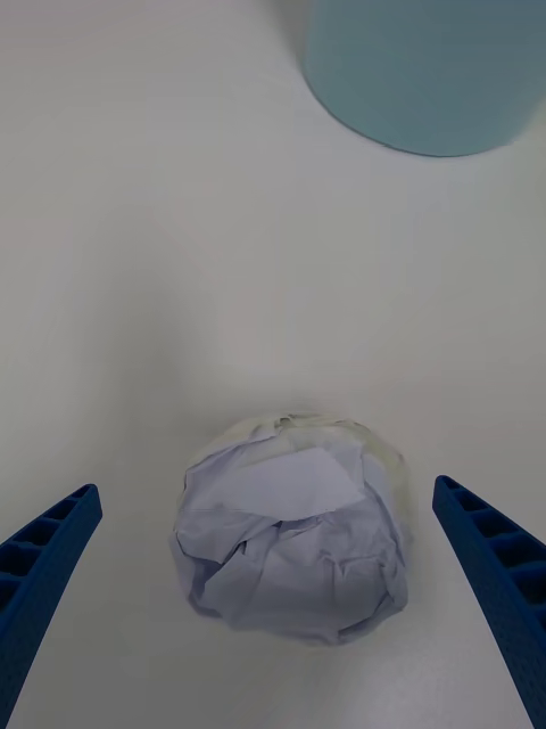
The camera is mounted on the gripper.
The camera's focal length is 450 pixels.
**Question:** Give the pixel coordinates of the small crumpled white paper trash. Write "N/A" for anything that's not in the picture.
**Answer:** 294,533

